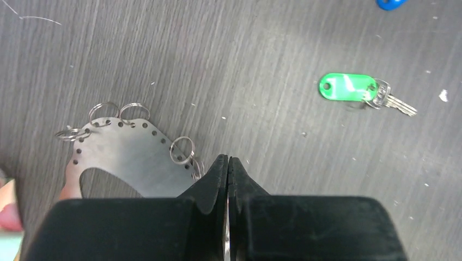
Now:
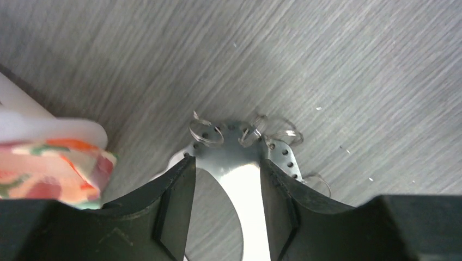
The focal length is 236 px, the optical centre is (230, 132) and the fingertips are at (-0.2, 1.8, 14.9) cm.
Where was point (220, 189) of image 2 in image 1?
[117, 179]
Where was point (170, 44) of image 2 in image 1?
[27, 84]
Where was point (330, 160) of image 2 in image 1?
[184, 117]
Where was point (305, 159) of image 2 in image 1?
[166, 123]
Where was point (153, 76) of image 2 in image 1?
[25, 112]
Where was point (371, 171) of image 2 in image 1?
[220, 111]
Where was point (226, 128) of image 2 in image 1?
[93, 127]
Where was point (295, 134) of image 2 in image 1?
[144, 108]
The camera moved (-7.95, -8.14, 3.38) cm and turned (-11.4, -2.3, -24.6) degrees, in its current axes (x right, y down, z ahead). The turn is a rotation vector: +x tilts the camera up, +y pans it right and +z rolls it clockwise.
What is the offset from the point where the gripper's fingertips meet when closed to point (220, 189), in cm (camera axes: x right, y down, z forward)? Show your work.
Same point in image 1: (117, 179)
Lens distortion: small
Corrected for the turn = (117, 179) rotated by (11.4, 2.3, 24.6) degrees = (129, 84)
Shift in y = 84 - 189 = -105 px
Pixels from centre = 84 - 132 = -48 px
Depth = (focal length · move down - pixels from centre · move ahead) / shift = (236 · (-8.14) - (-48) · 3.38) / (-105) = (-1921.04 - (-162.24)) / (-105) = -1758.8 / (-105) = 16.8 cm
Right of the camera = (x - centre x) · depth / focal length = (220 - 230) · 16.8 / 236 = -0.7 cm
Down from the camera = (y - centre y) · depth / focal length = (189 - 132) · 16.8 / 236 = 4.1 cm
Offset = (right, down, depth) - fingertips = (-0.7, 4.1, 16.8) - (-0.2, 1.8, 14.9) = (-0.5, 2.3, 1.9) cm
Between the fingers? no
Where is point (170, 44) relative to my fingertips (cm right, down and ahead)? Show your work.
Same point in image 1: (27, 84)
Lens distortion: small
Corrected for the turn = (27, 84) rotated by (11.4, 2.3, 24.6) degrees = (74, -50)
Shift in x = 74 - 170 = -96 px
Pixels from centre = 74 - 230 = -156 px
Depth = (focal length · move right - pixels from centre · move ahead) / shift = (236 · (-7.95) - (-156) · 3.38) / (-96) = (-1876.2 - (-527.28)) / (-96) = -1348.92 / (-96) = 14.1 cm
Right of the camera = (x - centre x) · depth / focal length = (170 - 230) · 14.1 / 236 = -3.6 cm
Down from the camera = (y - centre y) · depth / focal length = (44 - 132) · 14.1 / 236 = -5.3 cm
Offset = (right, down, depth) - fingertips = (-3.6, -5.3, 14.1) - (-0.2, 1.8, 14.9) = (-3.4, -7.1, -0.8) cm
Between the fingers? no
